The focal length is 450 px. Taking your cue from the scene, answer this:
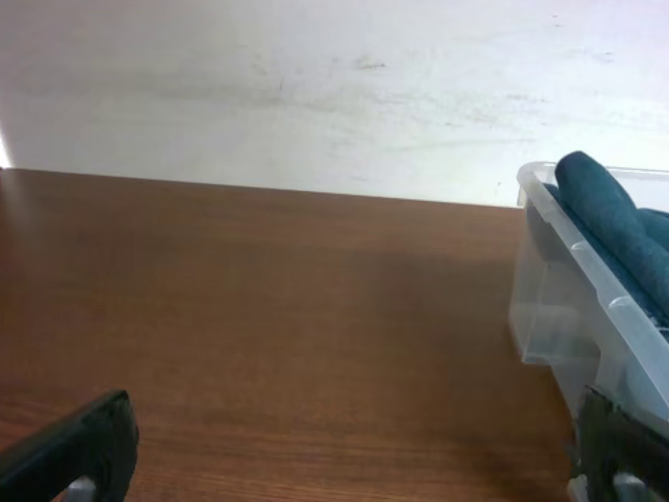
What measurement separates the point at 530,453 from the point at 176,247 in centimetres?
38.9

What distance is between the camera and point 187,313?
399mm

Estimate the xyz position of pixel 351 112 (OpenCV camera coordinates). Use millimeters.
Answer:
(23, -178, 582)

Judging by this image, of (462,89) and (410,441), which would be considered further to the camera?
(462,89)

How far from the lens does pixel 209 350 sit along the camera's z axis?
0.360 metres

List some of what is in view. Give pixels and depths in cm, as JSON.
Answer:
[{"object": "white wall", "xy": [331, 84], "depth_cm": 56.8}]

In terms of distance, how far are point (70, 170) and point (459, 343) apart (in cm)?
60.3

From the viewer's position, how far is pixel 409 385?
33.1cm

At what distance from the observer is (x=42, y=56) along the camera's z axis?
601mm

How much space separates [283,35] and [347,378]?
420 millimetres

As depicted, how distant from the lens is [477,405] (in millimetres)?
316

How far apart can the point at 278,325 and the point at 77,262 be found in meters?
0.228

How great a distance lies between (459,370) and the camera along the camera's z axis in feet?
1.135

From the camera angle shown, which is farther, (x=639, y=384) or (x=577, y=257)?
(x=577, y=257)

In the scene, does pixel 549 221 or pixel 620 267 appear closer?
pixel 620 267

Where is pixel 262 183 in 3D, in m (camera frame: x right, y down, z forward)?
(-0.100, -0.095, 0.644)

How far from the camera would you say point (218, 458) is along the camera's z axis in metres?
0.278

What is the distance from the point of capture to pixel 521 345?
36.1 cm
